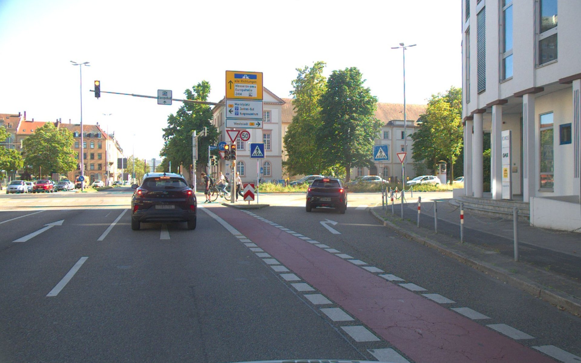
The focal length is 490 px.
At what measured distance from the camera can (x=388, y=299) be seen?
632 cm

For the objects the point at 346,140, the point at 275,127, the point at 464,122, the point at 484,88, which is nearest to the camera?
the point at 484,88

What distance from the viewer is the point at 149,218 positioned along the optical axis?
13.0 metres

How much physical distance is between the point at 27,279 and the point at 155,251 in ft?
9.72

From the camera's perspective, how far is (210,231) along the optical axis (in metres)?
13.3

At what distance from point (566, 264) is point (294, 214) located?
12.5 metres

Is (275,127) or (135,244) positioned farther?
(275,127)

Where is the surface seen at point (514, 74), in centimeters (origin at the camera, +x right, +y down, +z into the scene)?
(765, -346, 1707)

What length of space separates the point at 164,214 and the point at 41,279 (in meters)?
5.95

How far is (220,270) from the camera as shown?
318 inches

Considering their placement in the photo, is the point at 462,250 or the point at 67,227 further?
the point at 67,227

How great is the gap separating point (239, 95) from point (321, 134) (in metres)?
41.7

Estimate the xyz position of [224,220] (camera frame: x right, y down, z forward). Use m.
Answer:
(-2.41, 1.36, 16.76)

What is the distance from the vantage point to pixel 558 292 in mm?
6476

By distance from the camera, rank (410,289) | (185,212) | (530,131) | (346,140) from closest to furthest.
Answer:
(410,289) < (185,212) < (530,131) < (346,140)

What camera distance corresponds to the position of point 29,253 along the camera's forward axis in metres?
9.52

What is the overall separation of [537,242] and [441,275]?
4.22 m

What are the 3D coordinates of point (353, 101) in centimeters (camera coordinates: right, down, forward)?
(844, -1064, 7109)

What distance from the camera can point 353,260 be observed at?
9.30m

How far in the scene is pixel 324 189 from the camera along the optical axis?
69.6 ft

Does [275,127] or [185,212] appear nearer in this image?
[185,212]

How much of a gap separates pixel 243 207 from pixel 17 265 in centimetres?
1426

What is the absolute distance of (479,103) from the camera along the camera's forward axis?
20.7m
